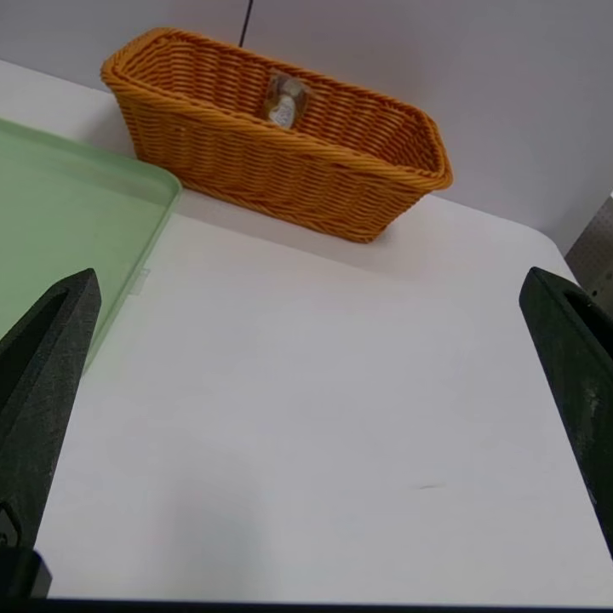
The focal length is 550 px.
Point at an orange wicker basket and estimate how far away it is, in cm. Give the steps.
Location: (334, 173)
Endpoints: (105, 83), (433, 189)
Size in the image = sqrt((433 - 105)^2 + (189 - 83)^2) = 345 px
True size: about 26.2 cm
Depth = focal length * true size / size in the image = 550 * 26.2 / 345 = 41.8 cm
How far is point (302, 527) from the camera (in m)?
0.269
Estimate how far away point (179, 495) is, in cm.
26.4
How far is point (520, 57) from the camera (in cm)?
54.4
